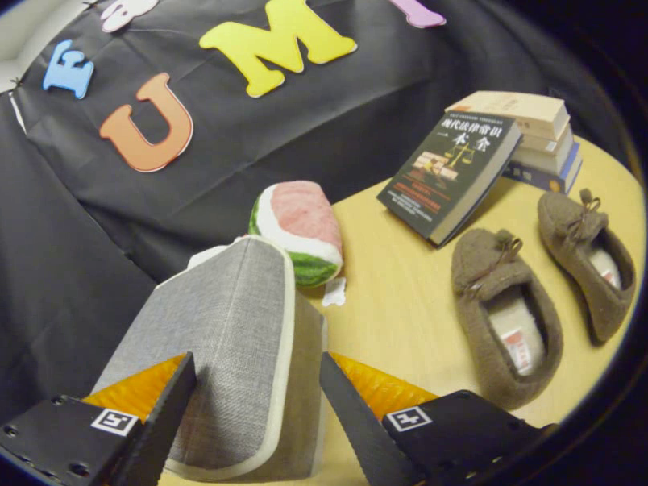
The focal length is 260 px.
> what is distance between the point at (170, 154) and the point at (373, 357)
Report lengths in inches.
Roughly 30.7 in.
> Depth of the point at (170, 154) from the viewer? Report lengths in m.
Roughly 0.637 m.
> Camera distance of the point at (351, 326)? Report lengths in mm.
Roughly 327 mm.
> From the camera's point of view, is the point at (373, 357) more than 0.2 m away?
Yes.
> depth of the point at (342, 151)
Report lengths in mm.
Roughly 669 mm.
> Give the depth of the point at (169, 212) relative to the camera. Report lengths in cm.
Roughly 73.3 cm.
